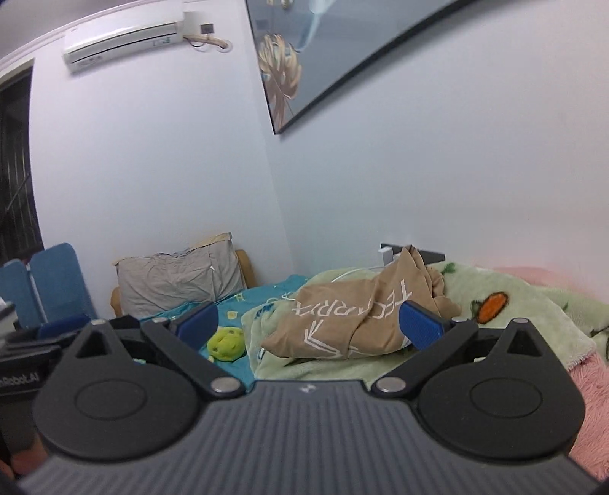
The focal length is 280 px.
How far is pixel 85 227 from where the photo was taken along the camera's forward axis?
1.254 m

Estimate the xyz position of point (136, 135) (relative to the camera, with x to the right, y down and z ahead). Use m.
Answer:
(-1.001, -0.594, 1.337)

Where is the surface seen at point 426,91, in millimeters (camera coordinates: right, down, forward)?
(266, -333, 545)

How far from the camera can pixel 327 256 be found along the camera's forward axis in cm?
126.1

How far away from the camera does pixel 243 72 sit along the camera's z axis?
154.3cm

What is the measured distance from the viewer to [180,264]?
1.343m

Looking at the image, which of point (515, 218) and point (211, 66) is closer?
point (515, 218)

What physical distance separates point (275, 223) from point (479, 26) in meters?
1.478

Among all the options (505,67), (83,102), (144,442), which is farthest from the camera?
(83,102)

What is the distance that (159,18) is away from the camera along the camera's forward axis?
3.664ft

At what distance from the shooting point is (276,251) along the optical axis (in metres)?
1.709

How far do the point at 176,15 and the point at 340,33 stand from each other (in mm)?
1240

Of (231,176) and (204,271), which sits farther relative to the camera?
(231,176)

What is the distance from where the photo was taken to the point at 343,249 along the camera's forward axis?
1117 mm

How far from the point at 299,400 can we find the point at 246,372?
797 millimetres

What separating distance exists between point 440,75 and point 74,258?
1.876 meters

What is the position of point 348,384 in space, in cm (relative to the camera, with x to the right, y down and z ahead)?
(0.9, 3.3, 5.8)

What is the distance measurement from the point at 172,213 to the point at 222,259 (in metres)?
0.409

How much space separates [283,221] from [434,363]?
5.390ft

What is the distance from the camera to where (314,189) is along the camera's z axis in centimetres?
119.7

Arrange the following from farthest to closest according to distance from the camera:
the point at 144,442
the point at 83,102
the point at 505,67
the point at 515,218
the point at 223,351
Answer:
the point at 83,102, the point at 223,351, the point at 515,218, the point at 505,67, the point at 144,442

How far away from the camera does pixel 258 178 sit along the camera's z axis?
164.0 centimetres
